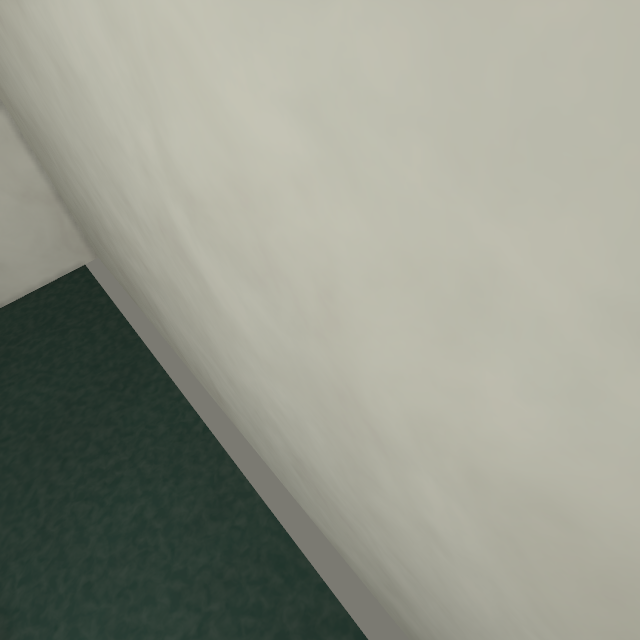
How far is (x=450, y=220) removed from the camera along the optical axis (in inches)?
12.45

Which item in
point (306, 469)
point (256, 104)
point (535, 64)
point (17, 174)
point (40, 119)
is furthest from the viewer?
point (17, 174)

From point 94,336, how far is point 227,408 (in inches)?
48.34

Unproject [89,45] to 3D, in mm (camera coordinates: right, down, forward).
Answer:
(-366, -436, 748)

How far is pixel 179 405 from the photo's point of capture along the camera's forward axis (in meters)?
2.330

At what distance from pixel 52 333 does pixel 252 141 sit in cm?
287.0

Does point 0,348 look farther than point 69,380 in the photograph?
Yes

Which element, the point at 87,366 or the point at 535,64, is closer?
the point at 535,64

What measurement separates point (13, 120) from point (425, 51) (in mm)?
3195

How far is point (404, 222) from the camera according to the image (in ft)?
1.171

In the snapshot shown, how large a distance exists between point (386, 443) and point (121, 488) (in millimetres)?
1785

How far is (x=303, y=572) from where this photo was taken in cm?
170.3

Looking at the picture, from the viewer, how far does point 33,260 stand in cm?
313.2

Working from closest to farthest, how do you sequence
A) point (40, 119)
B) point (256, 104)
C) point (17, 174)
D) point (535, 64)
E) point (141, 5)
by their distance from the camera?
point (535, 64) < point (256, 104) < point (141, 5) < point (40, 119) < point (17, 174)

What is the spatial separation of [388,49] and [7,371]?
3068 mm

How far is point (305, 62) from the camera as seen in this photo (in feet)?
1.136

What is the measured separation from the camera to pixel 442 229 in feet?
1.074

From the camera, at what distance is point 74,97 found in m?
1.052

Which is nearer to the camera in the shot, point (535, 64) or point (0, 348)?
point (535, 64)

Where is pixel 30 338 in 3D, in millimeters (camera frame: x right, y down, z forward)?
(-1765, 113, 2875)

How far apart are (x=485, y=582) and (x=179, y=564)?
148.4 centimetres

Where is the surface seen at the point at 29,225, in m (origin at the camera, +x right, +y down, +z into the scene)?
(-1.857, -0.604, 3.014)

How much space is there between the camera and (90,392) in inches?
97.82
